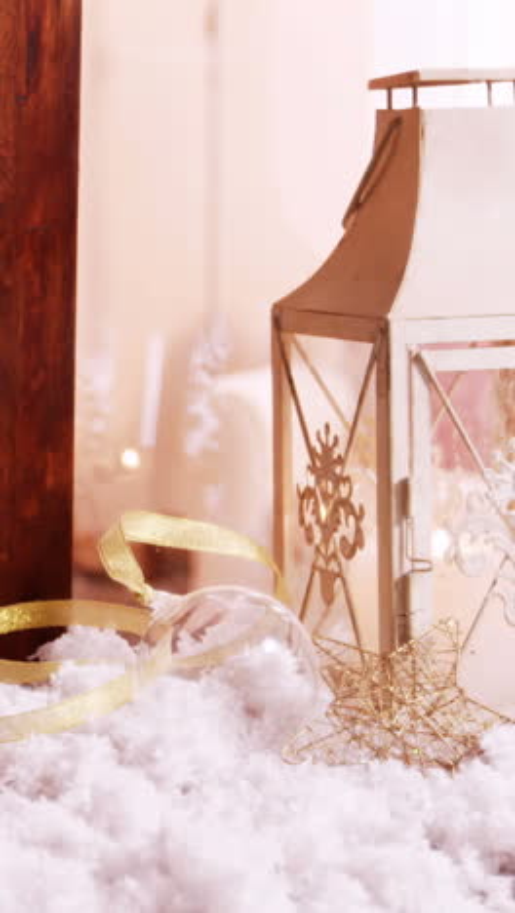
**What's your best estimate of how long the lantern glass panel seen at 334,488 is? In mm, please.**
150 mm.

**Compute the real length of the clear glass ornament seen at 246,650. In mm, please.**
90 mm.

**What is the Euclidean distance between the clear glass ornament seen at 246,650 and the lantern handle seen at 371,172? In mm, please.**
266 mm.

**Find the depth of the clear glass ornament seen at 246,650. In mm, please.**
955 mm.

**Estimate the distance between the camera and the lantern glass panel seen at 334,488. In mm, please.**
1038 mm.

